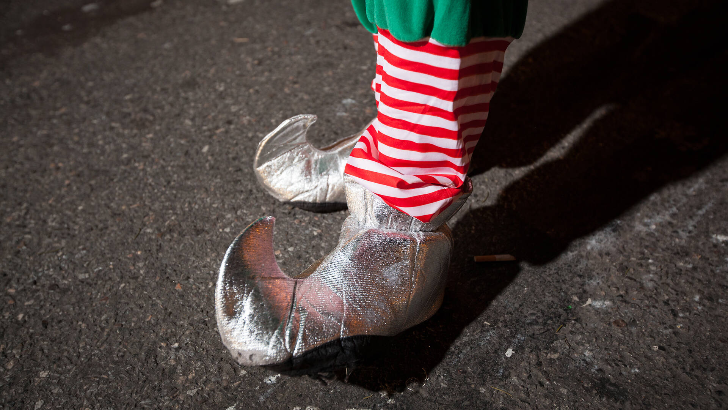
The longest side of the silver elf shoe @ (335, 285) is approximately 290 mm.
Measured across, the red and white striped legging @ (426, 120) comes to 127 mm.
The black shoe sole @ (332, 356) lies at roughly 650 mm from the camera.
